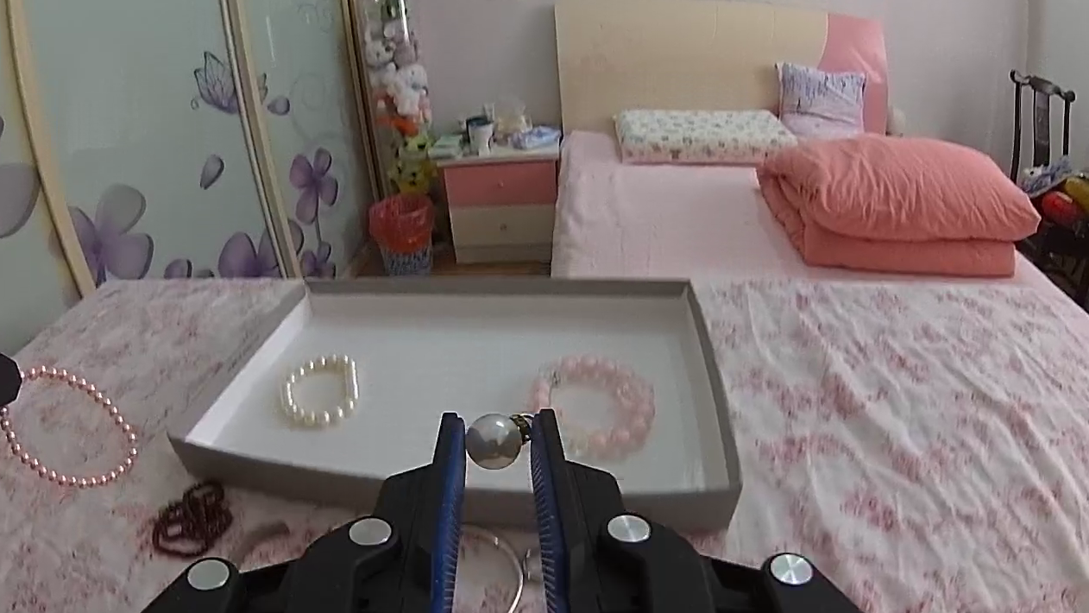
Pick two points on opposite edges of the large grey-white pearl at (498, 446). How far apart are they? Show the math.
Real size: about 1.4 cm
Edges: (498, 413), (498, 470)
Apparent size = 470 - 413 = 57 px
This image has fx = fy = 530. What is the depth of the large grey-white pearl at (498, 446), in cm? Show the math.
Depth = focal length * real size / apparent size = 530 * 1.4 / 57 = 13.0 cm
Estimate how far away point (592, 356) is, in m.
0.368
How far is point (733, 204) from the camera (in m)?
1.402
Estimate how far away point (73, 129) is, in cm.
82.6
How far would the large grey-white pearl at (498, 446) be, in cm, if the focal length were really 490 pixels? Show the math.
Depth = focal length * real size / apparent size = 490 * 1.4 / 57 = 12.0 cm
